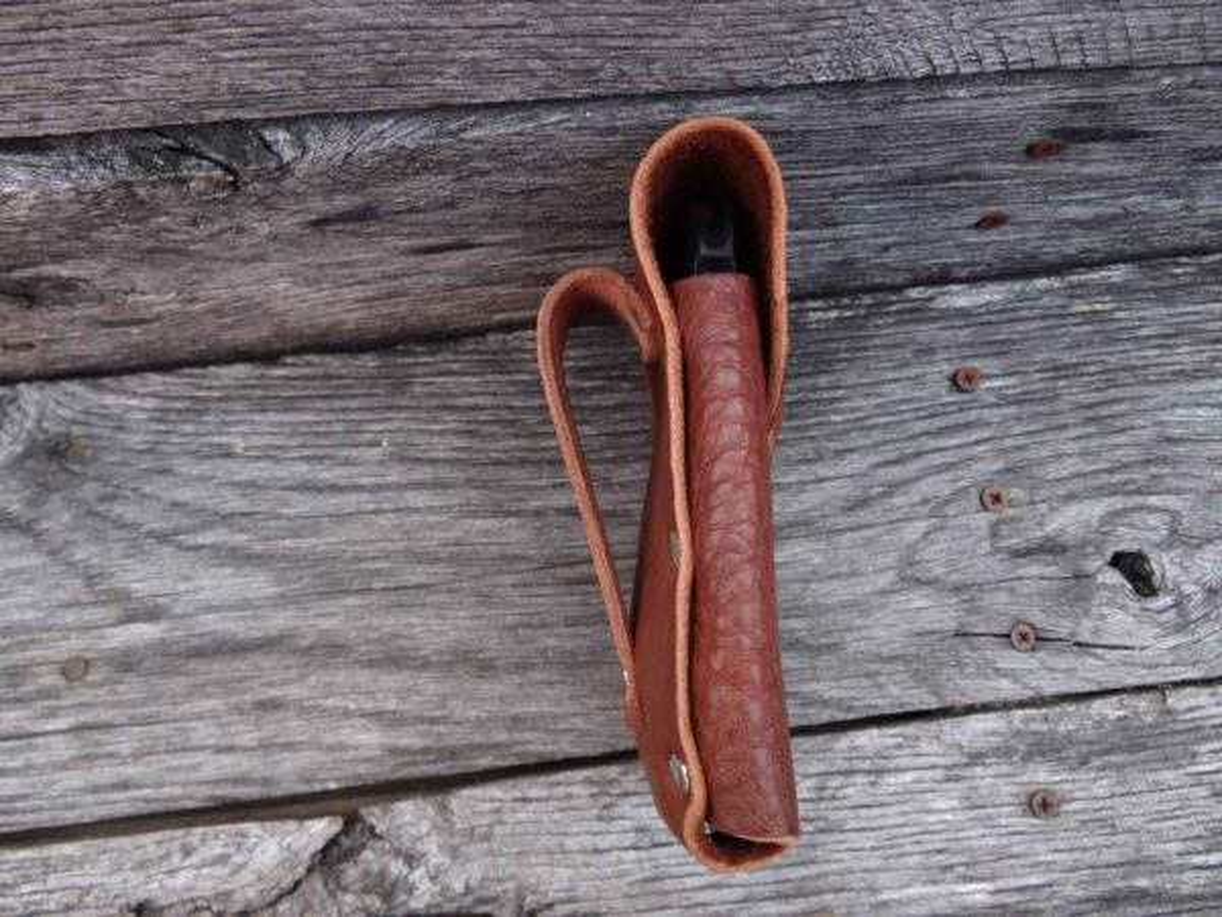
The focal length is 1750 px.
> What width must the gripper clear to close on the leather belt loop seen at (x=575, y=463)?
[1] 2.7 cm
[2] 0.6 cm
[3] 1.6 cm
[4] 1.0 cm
1
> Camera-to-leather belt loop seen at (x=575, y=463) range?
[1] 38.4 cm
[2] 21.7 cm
1
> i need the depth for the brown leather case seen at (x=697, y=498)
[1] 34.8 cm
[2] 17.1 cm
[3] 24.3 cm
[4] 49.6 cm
1
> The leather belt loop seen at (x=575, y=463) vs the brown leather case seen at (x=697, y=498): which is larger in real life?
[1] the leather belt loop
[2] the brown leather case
2
